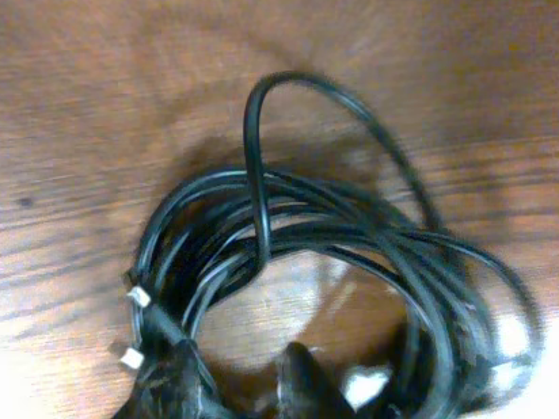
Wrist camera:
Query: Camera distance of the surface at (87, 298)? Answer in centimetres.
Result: 12.8 centimetres
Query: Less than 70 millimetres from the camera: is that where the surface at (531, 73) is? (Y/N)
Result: N
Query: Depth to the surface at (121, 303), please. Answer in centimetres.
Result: 13.1 centimetres
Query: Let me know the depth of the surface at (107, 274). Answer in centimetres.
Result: 12.7 centimetres
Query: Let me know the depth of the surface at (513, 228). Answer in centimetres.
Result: 16.2 centimetres
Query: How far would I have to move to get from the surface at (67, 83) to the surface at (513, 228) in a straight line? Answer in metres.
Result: 0.153 metres
